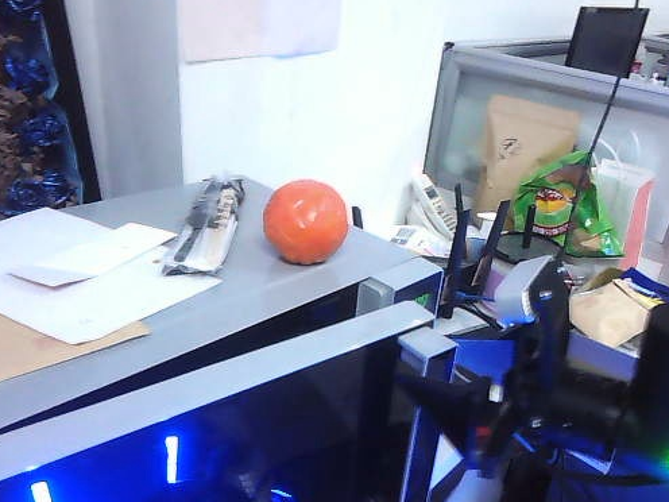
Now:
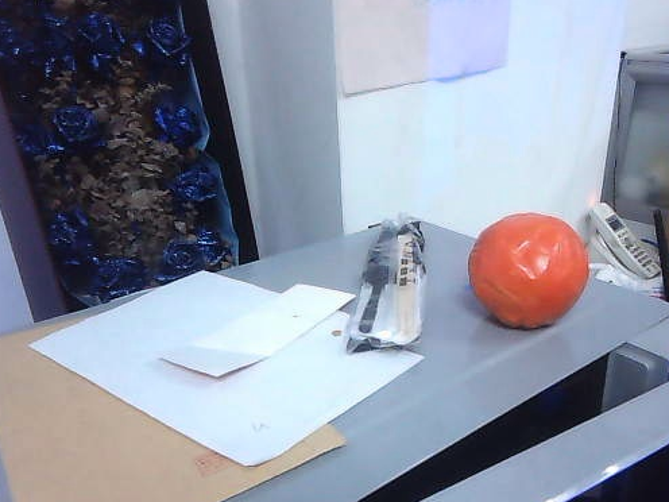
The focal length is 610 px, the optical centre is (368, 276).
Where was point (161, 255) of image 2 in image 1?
[7, 192]
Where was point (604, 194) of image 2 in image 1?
[426, 167]
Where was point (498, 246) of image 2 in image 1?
[282, 202]
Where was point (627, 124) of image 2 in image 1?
[451, 108]
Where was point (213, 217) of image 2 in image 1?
[59, 161]
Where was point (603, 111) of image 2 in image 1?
[426, 95]
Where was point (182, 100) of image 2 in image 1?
[32, 52]
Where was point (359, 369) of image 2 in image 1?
[169, 286]
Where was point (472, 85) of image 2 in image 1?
[306, 64]
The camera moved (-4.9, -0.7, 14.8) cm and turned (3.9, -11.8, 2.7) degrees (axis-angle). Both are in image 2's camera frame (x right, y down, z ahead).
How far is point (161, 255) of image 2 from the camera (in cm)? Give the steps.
Match in image 1: (7, 192)
Lens distortion: small
With the camera's turn undone = (7, 192) rotated by (-3.9, 11.8, -2.7) degrees = (159, 252)
Shift in y = 252 − 255 = -3 px, too small to triangulate
Estimated depth ≈ 62.2 cm
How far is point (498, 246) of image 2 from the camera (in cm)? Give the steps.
Match in image 1: (282, 202)
Lens distortion: small
With the camera's turn undone = (282, 202) rotated by (-3.9, 11.8, -2.7) degrees = (406, 246)
Shift in x = 406 − 498 = -92 px
Pixels from centre = 406 − 368 = 38 px
Depth = (focal length × move right − pixels from centre × move ahead) / shift = (610 × (-4.9) − 38 × 14.8) / (-92) = (-2989 − 562.4) / (-92) = -3551.4 / (-92) = 38.6 cm
